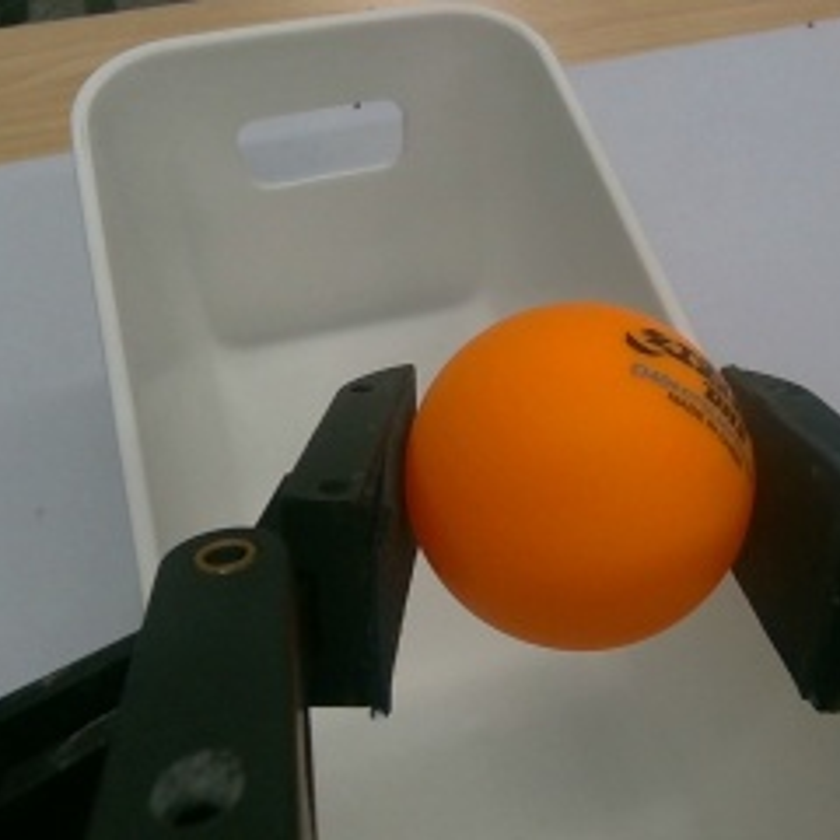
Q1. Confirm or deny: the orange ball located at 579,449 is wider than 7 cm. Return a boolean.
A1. False

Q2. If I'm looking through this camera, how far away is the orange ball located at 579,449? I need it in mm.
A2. 81 mm.

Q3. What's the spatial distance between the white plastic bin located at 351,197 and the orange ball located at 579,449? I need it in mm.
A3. 151 mm.

